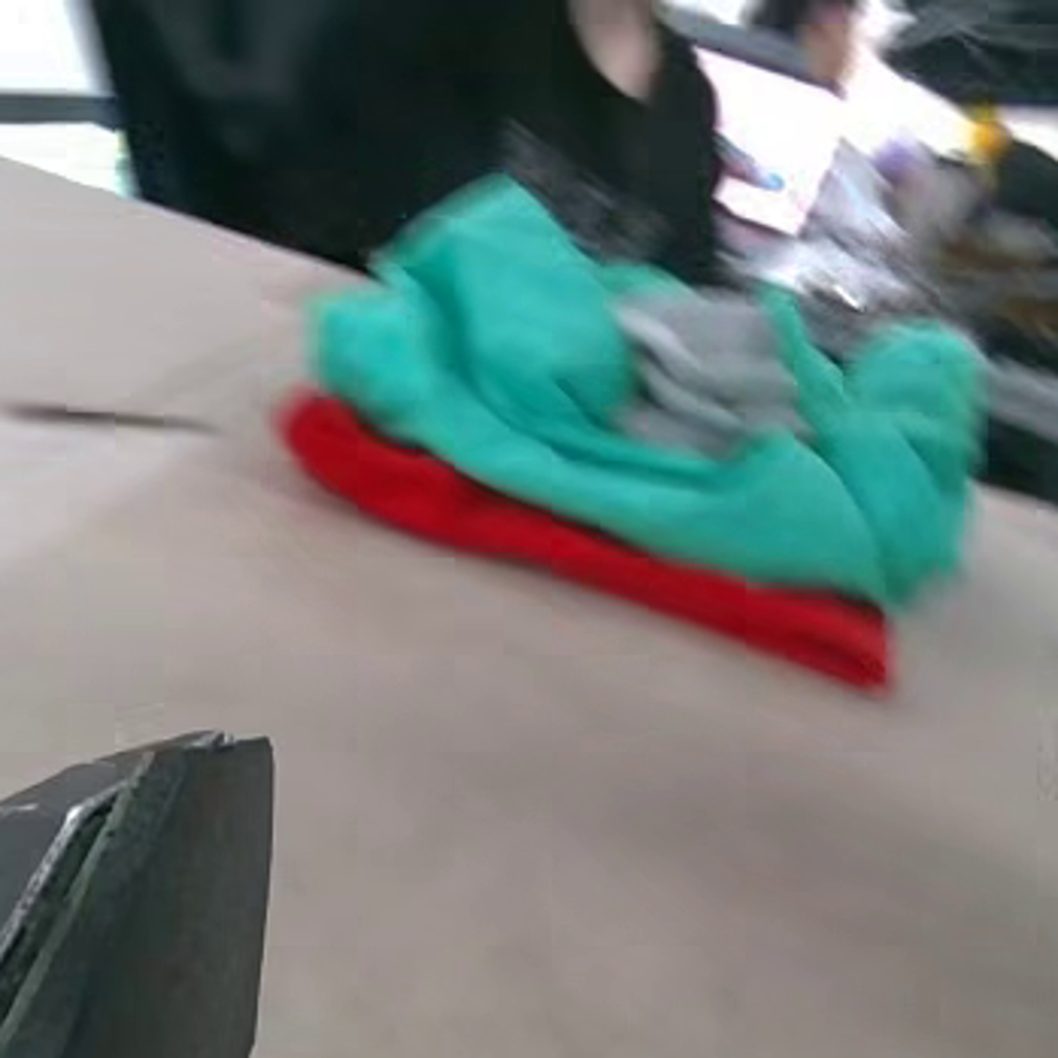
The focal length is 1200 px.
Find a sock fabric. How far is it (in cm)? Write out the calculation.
Position in the image: (407, 489)
Endpoints: (283, 431), (888, 665)
Apparent span = √((888 − 283)² + (665 − 431)²) = 649 px
Actual span ≈ 20.4 cm
Depth = focal length × actual span / apparent span = 1200 × 20.4 / 649 = 37.7 cm
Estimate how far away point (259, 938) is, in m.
0.097
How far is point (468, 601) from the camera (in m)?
0.357
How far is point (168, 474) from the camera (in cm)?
38.1
